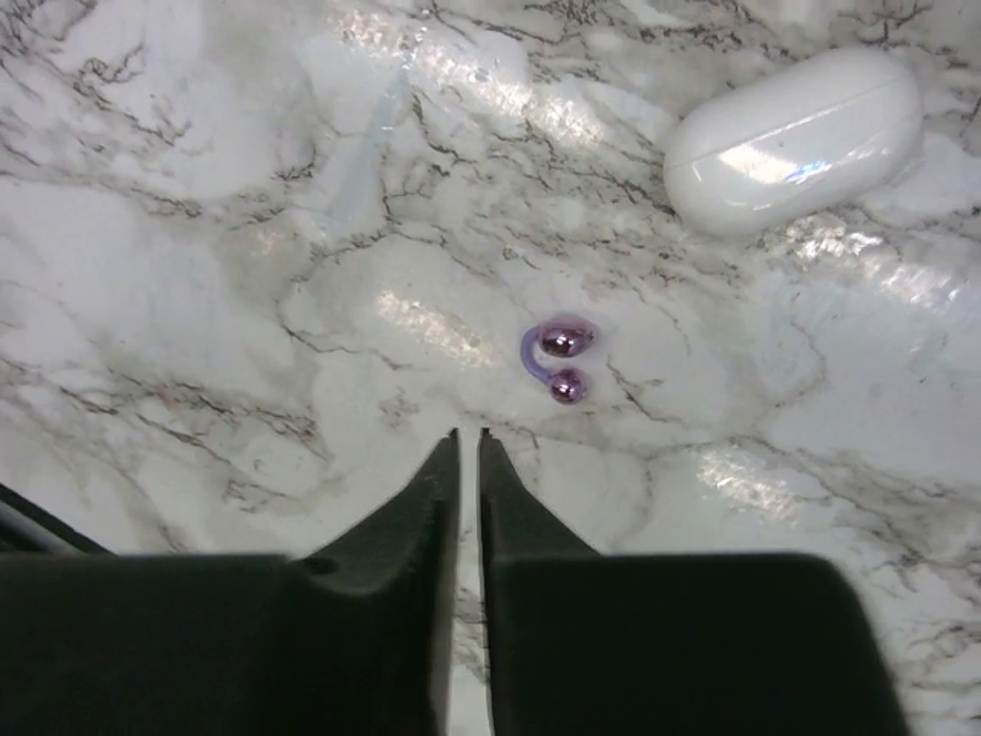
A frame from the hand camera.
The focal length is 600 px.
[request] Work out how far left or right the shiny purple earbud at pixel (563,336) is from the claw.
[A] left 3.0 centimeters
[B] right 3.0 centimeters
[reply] B
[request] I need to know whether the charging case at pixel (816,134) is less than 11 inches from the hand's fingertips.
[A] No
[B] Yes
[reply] B
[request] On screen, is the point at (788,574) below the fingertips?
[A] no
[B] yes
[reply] B
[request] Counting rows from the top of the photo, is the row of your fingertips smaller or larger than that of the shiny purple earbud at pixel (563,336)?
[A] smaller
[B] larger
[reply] B
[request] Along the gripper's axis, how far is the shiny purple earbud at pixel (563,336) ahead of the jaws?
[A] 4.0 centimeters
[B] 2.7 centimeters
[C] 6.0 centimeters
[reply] C
